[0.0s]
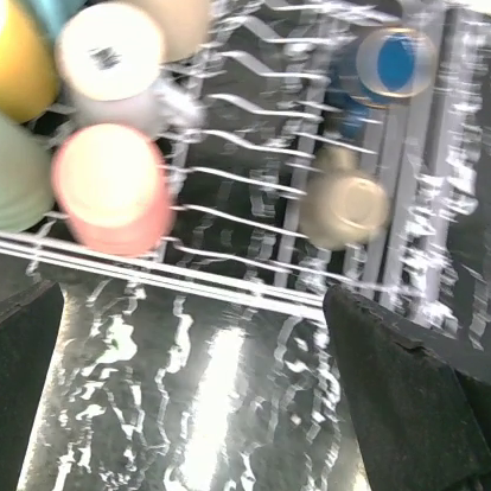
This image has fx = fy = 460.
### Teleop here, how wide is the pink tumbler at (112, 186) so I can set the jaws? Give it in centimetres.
6.2 cm

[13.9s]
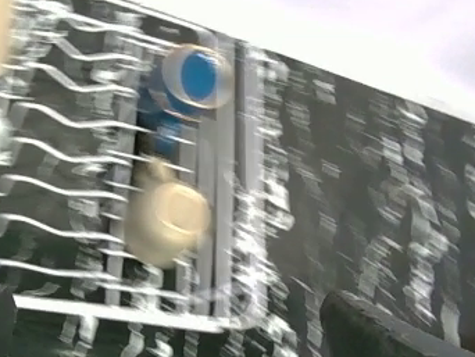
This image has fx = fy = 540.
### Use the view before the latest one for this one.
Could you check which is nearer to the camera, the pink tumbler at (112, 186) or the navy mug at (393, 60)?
the pink tumbler

